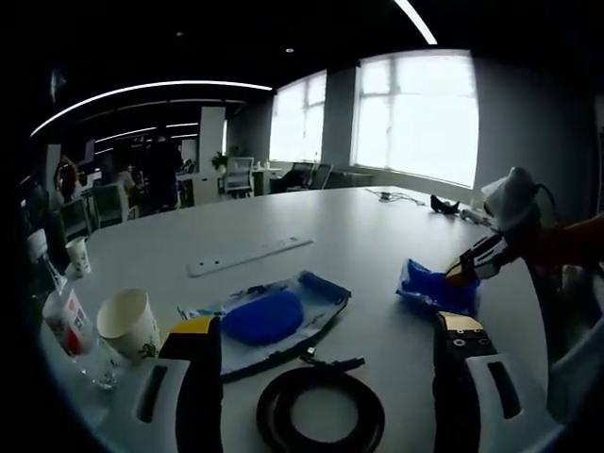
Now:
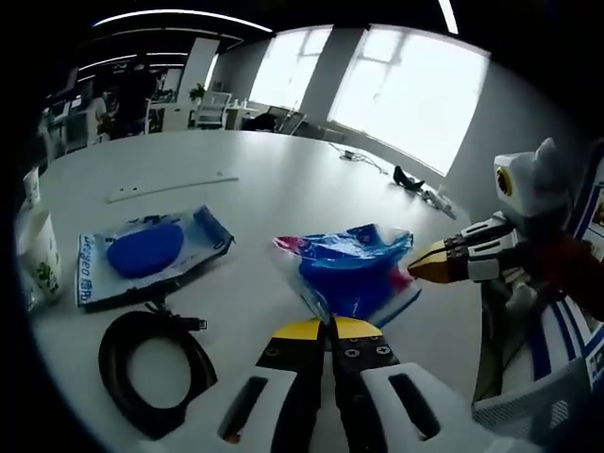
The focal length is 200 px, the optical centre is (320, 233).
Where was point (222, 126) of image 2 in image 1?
[251, 190]
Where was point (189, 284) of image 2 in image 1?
[323, 338]
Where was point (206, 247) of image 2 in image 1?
[327, 305]
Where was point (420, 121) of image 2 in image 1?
[435, 142]
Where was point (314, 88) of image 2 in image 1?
[329, 136]
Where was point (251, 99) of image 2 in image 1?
[272, 159]
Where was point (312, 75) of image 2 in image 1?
[323, 123]
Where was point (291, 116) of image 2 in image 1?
[317, 169]
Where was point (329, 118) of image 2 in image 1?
[352, 162]
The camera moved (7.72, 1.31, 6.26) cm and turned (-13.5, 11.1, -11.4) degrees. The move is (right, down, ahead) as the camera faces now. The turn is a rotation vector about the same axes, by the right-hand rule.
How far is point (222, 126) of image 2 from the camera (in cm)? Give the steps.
Same point in image 1: (251, 190)
Lens distortion: too large to triangulate
Estimated depth ≈ 253.3 cm
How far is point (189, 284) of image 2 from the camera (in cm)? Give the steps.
Same point in image 1: (323, 338)
Lens distortion: too large to triangulate
Estimated depth ≈ 16.9 cm
